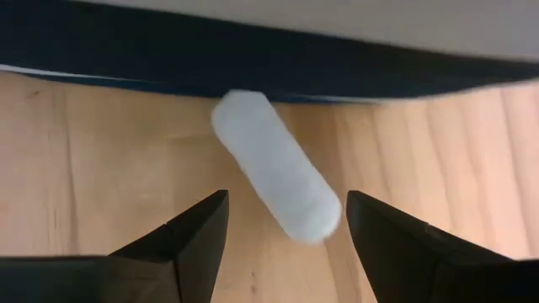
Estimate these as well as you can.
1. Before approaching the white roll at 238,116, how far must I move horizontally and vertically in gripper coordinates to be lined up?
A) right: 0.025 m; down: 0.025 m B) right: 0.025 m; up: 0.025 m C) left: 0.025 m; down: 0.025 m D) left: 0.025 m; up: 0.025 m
D
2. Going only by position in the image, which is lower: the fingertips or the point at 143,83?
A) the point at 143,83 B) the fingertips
B
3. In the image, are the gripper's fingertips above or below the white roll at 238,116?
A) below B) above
A
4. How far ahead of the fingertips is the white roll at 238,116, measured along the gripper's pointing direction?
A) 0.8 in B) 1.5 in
B
